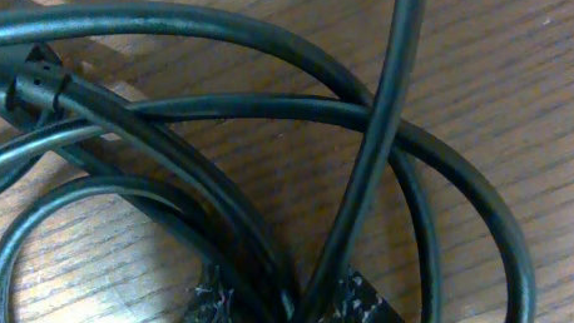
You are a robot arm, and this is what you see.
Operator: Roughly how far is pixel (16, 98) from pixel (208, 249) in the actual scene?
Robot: 0.049 m
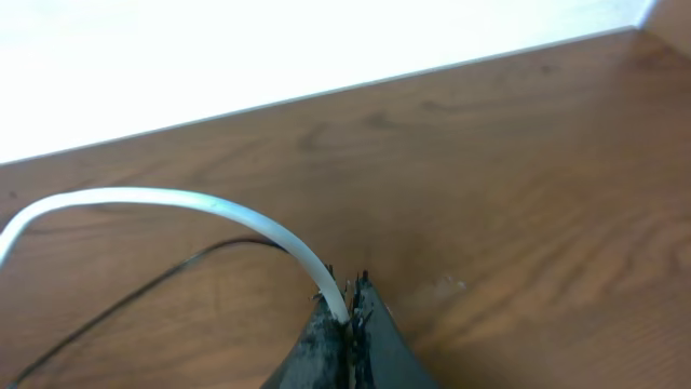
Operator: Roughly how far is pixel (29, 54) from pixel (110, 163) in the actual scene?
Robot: 0.135 m
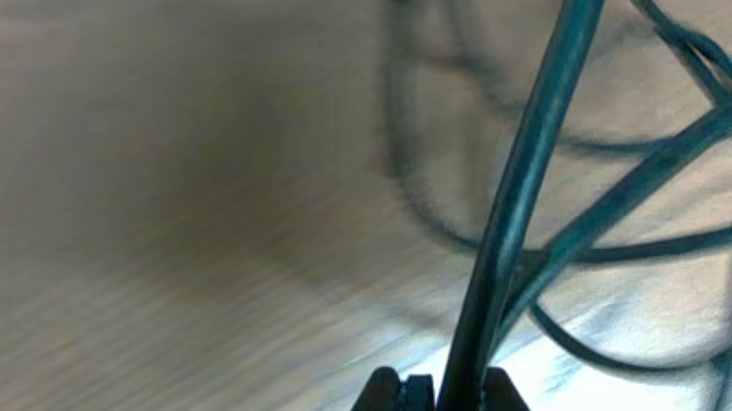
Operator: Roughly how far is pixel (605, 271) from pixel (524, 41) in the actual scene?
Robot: 0.083 m
